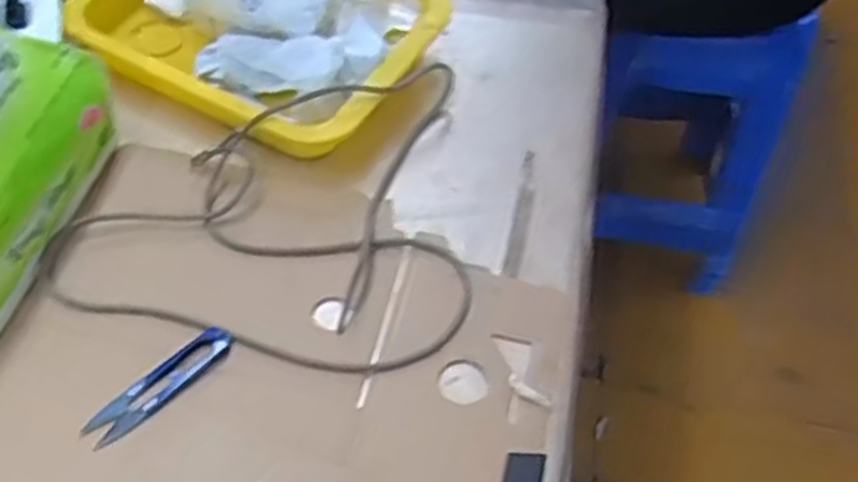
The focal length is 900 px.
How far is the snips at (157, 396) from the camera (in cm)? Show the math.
Edges: (85, 436), (223, 330)
Real span ~ 10.6 cm
Apparent span = sqrt((223 - 85)**2 + (436 - 330)**2) = 174 px
Distance = focal length * real span / apparent span = 900 * 10.6 / 174 = 54.8 cm
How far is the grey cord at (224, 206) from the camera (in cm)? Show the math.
Edges: (63, 236), (446, 111)
Real span ~ 27.6 cm
Apparent span = sqrt((446 - 63)**2 + (236 - 111)**2) = 403 px
Distance = focal length * real span / apparent span = 900 * 27.6 / 403 = 61.6 cm
